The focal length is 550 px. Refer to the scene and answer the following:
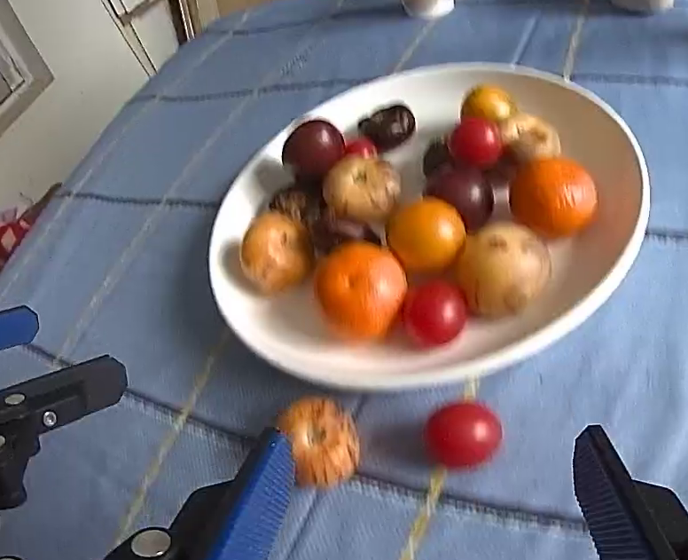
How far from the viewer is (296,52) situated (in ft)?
1.91

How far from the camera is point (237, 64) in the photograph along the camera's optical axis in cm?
62.1

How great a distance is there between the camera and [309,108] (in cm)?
48.1

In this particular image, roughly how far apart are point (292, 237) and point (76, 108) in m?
1.39

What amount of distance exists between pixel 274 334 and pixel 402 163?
0.15 meters

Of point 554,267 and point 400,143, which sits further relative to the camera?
point 400,143

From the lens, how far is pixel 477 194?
0.28 meters

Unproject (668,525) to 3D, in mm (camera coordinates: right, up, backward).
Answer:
(52, -41, -71)

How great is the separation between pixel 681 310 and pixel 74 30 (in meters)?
1.61

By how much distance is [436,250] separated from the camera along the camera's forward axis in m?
0.26

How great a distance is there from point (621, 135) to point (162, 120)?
487 millimetres

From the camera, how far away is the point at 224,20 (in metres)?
0.75

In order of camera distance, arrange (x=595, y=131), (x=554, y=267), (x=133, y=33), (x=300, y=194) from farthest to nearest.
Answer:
1. (x=133, y=33)
2. (x=300, y=194)
3. (x=595, y=131)
4. (x=554, y=267)

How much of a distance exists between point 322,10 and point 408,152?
0.39 metres

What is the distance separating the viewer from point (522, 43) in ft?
1.45

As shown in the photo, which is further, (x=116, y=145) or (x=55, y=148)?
(x=55, y=148)

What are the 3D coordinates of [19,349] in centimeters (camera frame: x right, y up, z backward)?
(-29.0, -5.7, -41.9)

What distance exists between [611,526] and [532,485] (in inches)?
5.48

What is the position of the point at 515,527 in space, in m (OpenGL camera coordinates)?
(0.069, -0.104, -0.203)

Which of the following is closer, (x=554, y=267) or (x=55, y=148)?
(x=554, y=267)

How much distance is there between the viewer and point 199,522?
8.7cm

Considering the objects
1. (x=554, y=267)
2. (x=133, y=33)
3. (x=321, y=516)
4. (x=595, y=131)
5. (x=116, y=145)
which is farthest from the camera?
(x=133, y=33)

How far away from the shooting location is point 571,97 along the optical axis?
315 mm
